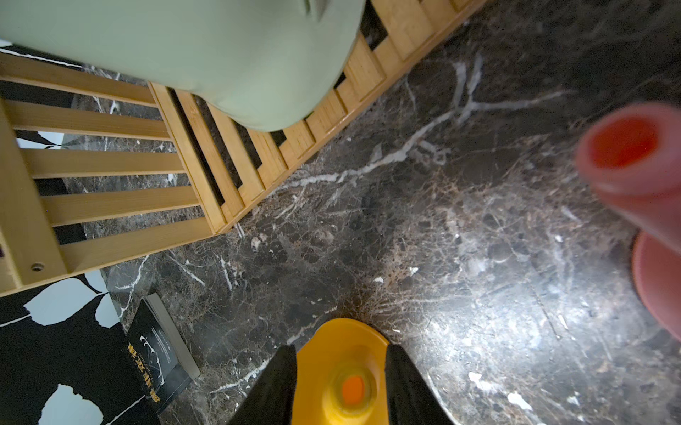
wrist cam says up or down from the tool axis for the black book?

down

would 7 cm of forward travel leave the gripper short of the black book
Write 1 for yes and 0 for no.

1

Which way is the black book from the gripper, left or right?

left

